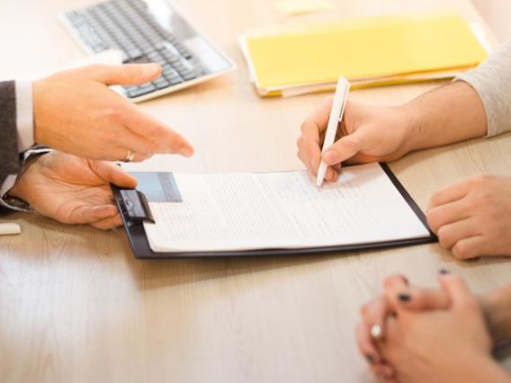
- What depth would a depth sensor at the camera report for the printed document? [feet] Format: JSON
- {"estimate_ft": 4.0}
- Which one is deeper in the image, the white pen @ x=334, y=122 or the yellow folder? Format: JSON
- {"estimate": "yellow folder"}
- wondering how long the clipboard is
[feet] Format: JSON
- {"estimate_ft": 1.0}
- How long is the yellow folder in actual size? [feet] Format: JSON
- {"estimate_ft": 1.0}
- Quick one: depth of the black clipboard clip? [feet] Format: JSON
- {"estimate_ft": 4.0}
